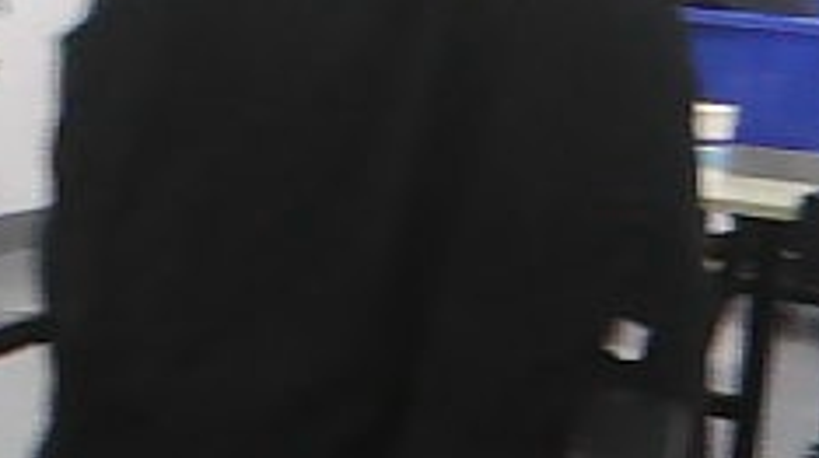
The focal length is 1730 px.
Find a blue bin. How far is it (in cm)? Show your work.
Position in the image: (803, 75)
Edges: (787, 19), (787, 148)
Span in pixels = 148 − 19 = 129 px
Real span ≈ 14.8 cm
Distance from the camera = focal length × real span ÷ span in pixels = 1730 × 14.8 ÷ 129 = 198.5 cm
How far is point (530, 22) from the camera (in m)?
1.337
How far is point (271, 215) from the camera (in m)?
1.367
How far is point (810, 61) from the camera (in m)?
2.015
